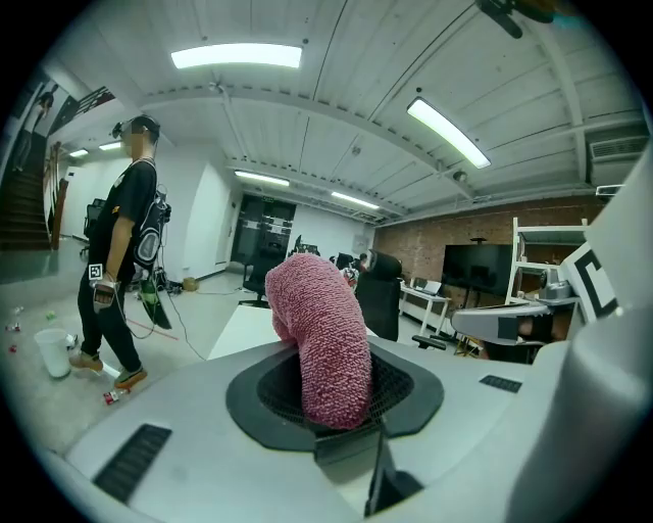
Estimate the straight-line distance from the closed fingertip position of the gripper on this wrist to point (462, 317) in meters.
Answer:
0.132

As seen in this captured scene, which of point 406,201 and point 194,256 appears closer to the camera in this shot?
point 194,256

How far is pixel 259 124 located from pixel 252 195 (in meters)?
2.773

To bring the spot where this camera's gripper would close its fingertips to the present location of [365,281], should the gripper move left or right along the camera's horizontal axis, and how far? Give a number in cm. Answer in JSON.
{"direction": "right", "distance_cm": 18.5}

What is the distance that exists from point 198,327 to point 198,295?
1052 mm

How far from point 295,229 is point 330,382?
4.631 m

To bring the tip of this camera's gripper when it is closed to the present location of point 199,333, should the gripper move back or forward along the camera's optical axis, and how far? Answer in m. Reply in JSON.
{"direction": "forward", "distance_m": 1.199}

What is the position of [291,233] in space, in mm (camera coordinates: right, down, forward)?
(-1140, -790, 4452)

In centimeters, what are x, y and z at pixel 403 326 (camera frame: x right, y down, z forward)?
(140.5, 126.7, 265.7)

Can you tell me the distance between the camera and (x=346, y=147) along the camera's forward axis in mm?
2193

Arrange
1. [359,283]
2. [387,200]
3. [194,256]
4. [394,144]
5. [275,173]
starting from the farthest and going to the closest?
1. [387,200]
2. [275,173]
3. [194,256]
4. [394,144]
5. [359,283]

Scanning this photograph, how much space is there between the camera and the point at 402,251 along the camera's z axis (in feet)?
13.244

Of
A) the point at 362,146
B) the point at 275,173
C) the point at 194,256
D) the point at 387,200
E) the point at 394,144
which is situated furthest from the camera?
the point at 387,200

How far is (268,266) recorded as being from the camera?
8.482ft

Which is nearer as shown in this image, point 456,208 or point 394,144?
point 394,144

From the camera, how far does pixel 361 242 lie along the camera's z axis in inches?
196.88

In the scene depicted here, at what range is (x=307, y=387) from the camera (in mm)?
65

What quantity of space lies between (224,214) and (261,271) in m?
2.284

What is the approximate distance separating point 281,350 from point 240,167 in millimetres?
4062

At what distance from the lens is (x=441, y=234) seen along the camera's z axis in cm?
293.4

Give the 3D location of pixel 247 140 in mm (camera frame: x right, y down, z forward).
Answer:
(-1490, -2165, 2181)

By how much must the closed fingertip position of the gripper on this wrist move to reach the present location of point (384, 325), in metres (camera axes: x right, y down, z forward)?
(0.333, 0.358, 0.792)

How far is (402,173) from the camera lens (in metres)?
2.509

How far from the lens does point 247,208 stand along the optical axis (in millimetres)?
4222

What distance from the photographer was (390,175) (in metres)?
2.700

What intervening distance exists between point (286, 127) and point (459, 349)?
398.4 cm

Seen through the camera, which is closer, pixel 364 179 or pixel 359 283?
pixel 359 283
